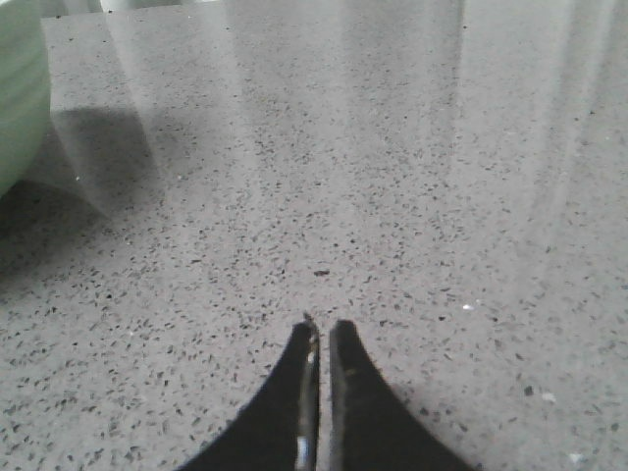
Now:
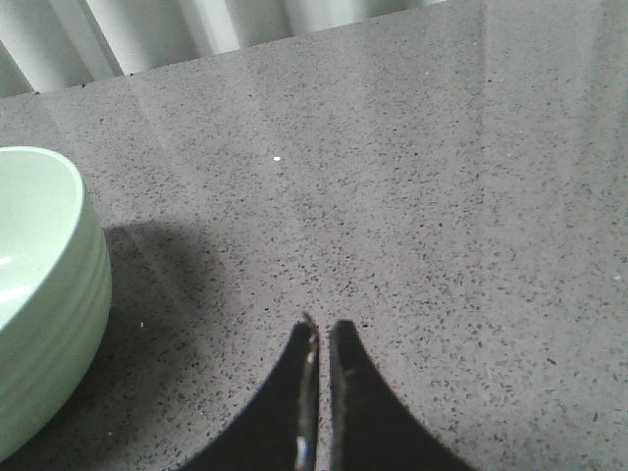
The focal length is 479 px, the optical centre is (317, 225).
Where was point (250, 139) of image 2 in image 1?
[222, 56]
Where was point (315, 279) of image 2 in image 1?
[271, 150]
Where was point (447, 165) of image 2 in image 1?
[417, 78]
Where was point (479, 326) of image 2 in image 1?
[434, 184]
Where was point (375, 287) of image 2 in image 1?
[332, 157]
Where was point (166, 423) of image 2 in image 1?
[86, 249]
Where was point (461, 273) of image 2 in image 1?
[421, 149]
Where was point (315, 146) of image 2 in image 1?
[287, 63]
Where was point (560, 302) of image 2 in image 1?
[518, 169]
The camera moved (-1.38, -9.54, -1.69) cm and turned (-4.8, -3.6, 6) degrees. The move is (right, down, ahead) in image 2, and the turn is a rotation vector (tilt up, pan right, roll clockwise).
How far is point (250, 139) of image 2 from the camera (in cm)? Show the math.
In image 1: (222, 56)
Lens distortion: small
Without the rotation = (222, 56) rotated by (4.8, 3.6, -6) degrees = (231, 21)
Shift in y = 21 - 139 = -118 px
Pixels from centre = 21 - 225 = -204 px
Depth = (focal length * move down - pixels from centre * move ahead) / shift = (479 * (-9.54) - (-204) * (-1.69)) / (-118) = (-4569.66 - 344.76) / (-118) = -4914.42 / (-118) = 41.6 cm
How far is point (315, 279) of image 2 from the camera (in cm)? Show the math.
In image 1: (271, 150)
Lens distortion: small
Without the rotation = (271, 150) rotated by (4.8, 3.6, -6) degrees = (291, 112)
Shift in y = 112 - 279 = -167 px
Pixels from centre = 112 - 225 = -113 px
Depth = (focal length * move down - pixels from centre * move ahead) / shift = (479 * (-9.54) - (-113) * (-1.69)) / (-167) = (-4569.66 - 190.97) / (-167) = -4760.63 / (-167) = 28.5 cm
